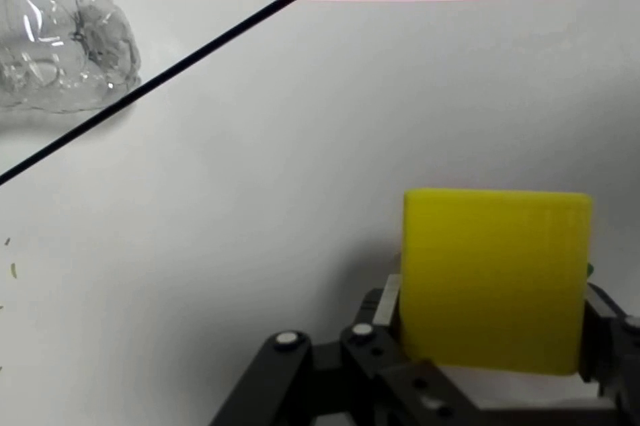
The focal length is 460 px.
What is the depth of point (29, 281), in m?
0.31
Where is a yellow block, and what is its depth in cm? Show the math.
Position in the image: (493, 242)
Endpoints: (402, 275), (585, 285)
Size in pixels = sqrt((585 - 402)**2 + (285 - 275)**2) = 183 px
Actual size ~ 5.3 cm
Depth = focal length * actual size / size in pixels = 460 * 5.3 / 183 = 13.3 cm
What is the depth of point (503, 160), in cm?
26.9
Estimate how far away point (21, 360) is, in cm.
31.5
